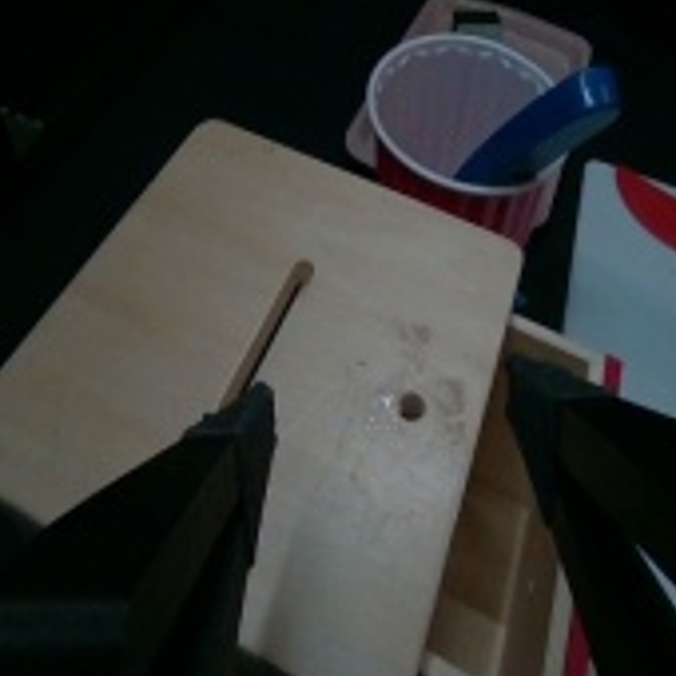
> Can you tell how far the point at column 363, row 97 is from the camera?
42.0cm
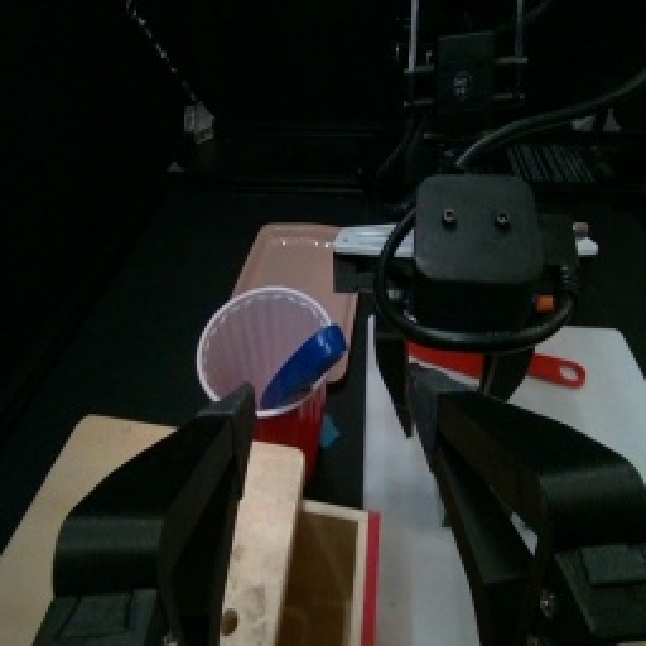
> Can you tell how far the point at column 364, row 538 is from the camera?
18.4cm
